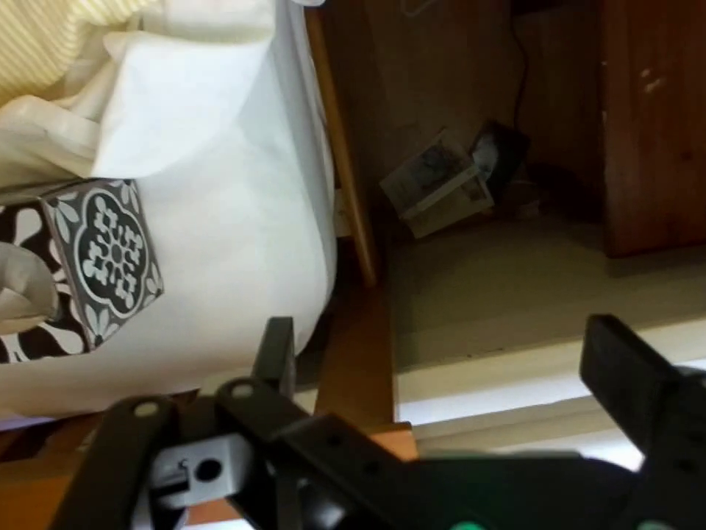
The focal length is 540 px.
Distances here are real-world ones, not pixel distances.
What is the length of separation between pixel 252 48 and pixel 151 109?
0.094 meters

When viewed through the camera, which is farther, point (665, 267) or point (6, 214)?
point (665, 267)

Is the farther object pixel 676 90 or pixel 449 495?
pixel 676 90

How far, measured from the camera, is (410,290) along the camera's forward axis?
0.988m

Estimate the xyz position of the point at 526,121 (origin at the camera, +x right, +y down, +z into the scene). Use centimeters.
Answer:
(38.7, -31.9, 121.3)

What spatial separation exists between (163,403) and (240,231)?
0.392 meters

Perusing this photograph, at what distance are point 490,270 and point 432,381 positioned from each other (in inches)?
16.25

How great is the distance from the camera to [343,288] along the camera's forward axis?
2.524 ft

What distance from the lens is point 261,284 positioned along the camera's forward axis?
1.671 feet

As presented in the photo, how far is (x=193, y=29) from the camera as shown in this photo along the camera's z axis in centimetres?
41.9

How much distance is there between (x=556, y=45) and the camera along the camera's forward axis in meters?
1.161

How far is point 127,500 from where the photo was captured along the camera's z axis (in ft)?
0.270

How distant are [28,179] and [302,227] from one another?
0.767 ft

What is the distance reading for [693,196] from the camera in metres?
0.751

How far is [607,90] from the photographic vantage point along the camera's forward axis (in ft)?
2.333

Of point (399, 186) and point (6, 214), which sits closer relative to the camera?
point (6, 214)

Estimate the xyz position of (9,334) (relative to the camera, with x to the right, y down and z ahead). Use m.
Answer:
(-0.242, 0.049, 0.375)

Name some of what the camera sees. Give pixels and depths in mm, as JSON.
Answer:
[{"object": "white-sheeted bed", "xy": [228, 243], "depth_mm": 492}]
